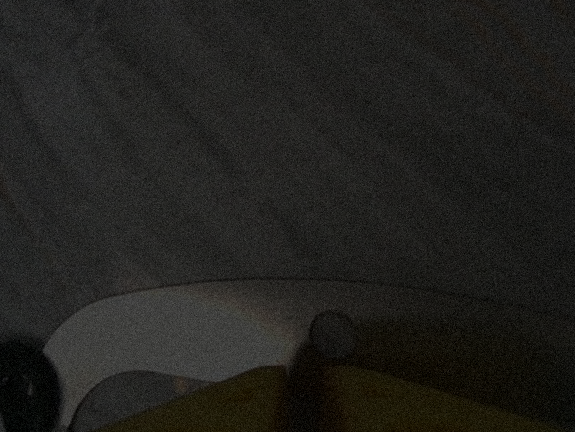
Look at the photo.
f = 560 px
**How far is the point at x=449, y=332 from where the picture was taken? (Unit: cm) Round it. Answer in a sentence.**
It's 9 centimeters away.

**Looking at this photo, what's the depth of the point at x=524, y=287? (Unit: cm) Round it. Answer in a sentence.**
I'd estimate 8 centimeters.

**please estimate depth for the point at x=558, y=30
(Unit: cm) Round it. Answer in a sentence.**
Its depth is about 8 centimeters.

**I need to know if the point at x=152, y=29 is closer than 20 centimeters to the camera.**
Yes

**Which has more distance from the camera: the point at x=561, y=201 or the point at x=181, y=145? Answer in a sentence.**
The point at x=181, y=145 is the more distant one.

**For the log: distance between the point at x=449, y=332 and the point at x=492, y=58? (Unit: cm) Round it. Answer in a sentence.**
My estimate is 4 centimeters.

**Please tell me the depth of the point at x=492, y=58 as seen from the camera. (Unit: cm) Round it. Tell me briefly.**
Somewhere near 8 centimeters.

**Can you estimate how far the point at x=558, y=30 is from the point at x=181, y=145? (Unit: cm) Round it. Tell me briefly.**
7 centimeters or so.

